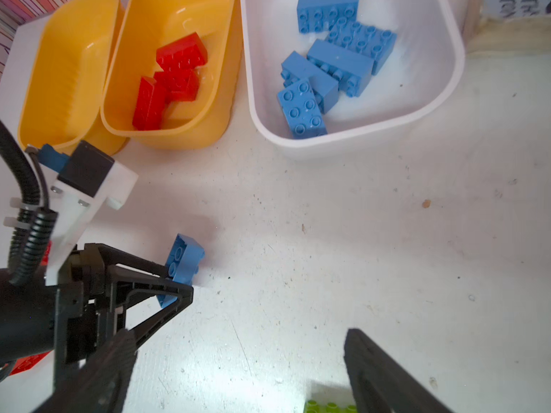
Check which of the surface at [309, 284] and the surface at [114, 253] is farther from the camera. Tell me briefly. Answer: Looks like the surface at [309, 284].
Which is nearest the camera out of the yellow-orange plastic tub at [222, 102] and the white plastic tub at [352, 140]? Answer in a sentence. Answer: The white plastic tub is closer to the camera.
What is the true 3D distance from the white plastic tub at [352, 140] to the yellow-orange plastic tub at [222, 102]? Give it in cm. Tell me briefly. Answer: Best guess: 14.4 cm.
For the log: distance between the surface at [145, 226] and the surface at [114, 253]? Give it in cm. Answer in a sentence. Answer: They're about 10.0 cm apart.
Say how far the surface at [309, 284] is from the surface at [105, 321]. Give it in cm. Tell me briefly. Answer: Somewhere around 17.7 cm.
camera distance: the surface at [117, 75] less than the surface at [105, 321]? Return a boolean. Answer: false
